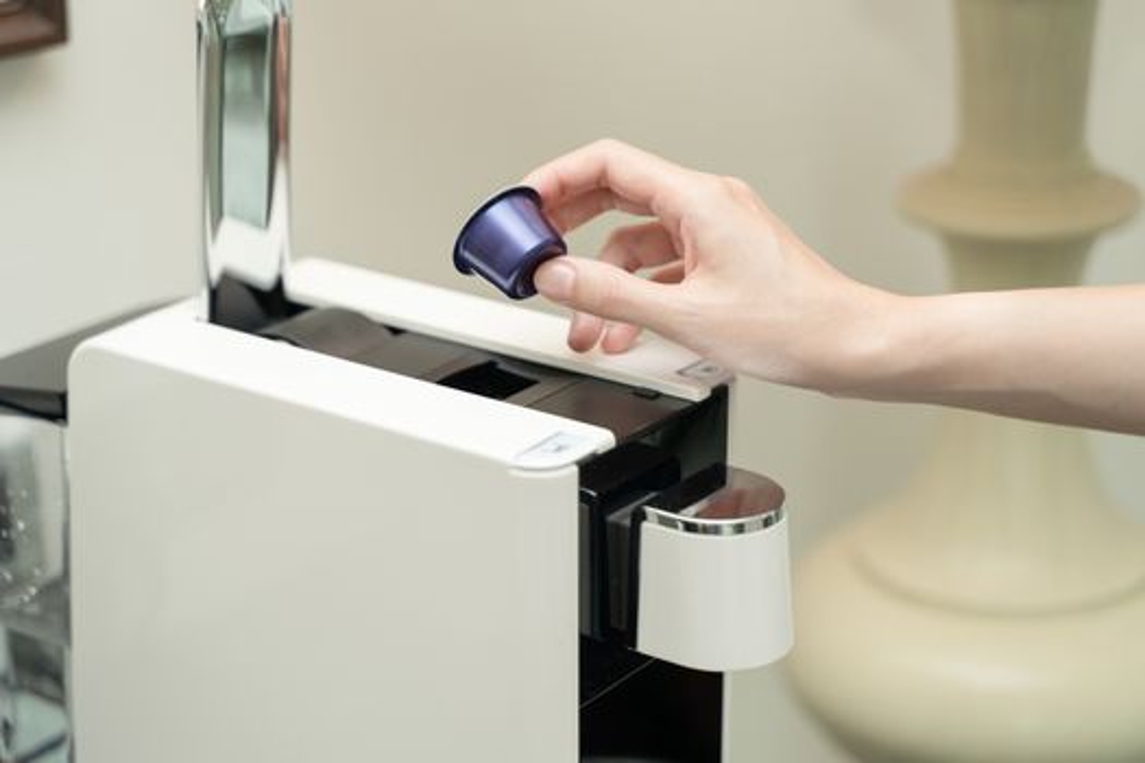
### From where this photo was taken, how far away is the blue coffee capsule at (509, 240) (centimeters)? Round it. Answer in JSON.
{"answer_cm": 89}

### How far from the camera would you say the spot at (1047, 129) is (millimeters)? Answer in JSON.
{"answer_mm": 1095}

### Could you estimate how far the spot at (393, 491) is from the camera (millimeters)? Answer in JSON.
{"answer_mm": 870}

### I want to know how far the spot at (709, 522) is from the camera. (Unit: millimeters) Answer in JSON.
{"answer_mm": 858}

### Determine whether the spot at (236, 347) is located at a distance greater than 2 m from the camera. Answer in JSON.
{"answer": false}

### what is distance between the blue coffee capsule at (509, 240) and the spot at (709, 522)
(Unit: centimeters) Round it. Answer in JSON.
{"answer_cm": 11}

